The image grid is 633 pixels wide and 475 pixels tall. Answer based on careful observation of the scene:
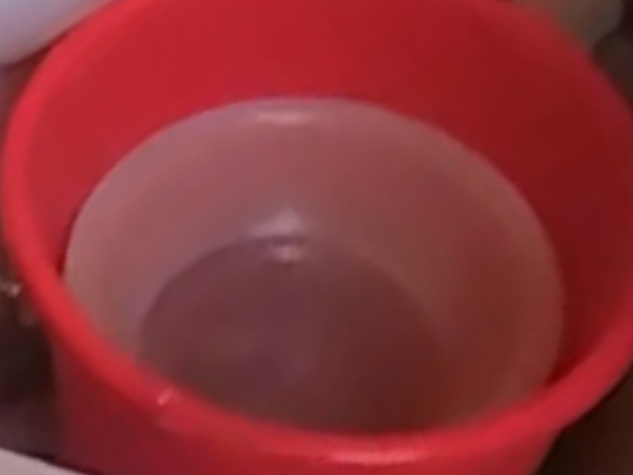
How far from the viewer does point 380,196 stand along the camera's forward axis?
0.86 meters

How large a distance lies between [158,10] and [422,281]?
0.20 m

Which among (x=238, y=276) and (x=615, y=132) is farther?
(x=238, y=276)

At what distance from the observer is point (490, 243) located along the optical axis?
0.84 metres

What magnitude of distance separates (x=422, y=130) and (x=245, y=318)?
0.14 metres

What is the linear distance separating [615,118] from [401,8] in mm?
120

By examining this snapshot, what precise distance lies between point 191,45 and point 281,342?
16.8 cm

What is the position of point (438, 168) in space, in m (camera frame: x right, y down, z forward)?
(0.063, -0.036, 0.845)

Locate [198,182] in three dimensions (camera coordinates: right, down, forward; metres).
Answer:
(-0.064, -0.030, 0.871)

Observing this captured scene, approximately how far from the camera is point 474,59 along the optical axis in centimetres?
82.0

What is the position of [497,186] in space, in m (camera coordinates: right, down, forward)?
(0.093, -0.026, 0.843)

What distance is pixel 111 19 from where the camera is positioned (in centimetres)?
80.8

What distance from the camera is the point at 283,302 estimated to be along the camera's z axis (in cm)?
86.9

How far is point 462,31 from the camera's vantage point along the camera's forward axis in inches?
32.05

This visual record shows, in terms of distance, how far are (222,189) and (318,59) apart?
93mm

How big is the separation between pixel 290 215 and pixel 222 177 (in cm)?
4.3

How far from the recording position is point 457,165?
84.4cm

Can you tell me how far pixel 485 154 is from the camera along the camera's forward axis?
2.753 feet

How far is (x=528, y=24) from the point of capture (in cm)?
80.1
